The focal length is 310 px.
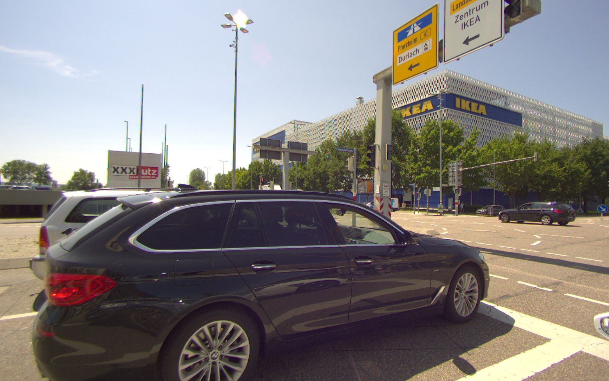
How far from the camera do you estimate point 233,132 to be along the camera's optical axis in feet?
76.2

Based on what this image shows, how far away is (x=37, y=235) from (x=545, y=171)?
63444mm

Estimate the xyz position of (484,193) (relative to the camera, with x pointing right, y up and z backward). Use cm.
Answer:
(4273, -25, -7501)

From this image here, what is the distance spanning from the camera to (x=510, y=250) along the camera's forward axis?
8396 millimetres

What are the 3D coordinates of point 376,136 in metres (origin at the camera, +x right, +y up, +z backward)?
(2.56, 2.00, -11.45)

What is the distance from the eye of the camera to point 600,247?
919cm

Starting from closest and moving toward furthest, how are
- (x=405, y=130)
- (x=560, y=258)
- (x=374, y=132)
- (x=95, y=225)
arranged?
1. (x=95, y=225)
2. (x=560, y=258)
3. (x=374, y=132)
4. (x=405, y=130)

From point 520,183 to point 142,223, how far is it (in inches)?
2765

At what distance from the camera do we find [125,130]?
5545 cm

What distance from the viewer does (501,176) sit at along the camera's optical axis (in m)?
52.3

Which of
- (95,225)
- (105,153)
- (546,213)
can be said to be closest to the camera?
(95,225)

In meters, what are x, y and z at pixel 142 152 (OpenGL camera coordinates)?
(-17.66, 4.18, -33.49)

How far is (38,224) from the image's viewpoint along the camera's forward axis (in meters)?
4.06

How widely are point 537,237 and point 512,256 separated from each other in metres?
5.03

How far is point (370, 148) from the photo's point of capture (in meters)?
11.3

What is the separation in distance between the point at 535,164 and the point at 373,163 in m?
51.9

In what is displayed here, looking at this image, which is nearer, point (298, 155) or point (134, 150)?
point (298, 155)

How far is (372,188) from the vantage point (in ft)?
37.7

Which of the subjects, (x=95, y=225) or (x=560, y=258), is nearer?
(x=95, y=225)

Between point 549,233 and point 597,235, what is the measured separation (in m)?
1.60

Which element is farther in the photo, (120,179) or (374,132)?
(120,179)

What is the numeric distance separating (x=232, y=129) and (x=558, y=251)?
20208 mm

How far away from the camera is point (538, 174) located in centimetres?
5688
